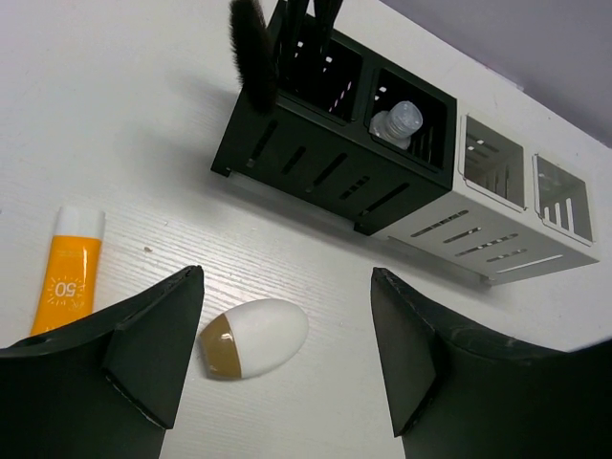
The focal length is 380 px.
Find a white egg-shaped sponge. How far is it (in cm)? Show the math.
Position in the image: (250, 339)
Edges: (204, 351), (308, 324)
Apparent size = √((308 − 204)² + (351 − 324)²) = 107 px
Physical size ≈ 9.7 cm
Depth = focal length × physical size / apparent size = 380 × 9.7 / 107 = 34.4 cm
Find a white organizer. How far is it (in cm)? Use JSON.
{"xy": [513, 222], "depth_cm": 33.9}
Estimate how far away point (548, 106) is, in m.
0.696
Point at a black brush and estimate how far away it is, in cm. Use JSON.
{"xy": [251, 42], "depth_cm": 23.2}
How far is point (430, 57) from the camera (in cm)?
57.7
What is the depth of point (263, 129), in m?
0.298
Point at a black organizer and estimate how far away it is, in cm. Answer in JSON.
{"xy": [313, 150], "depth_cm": 30.9}
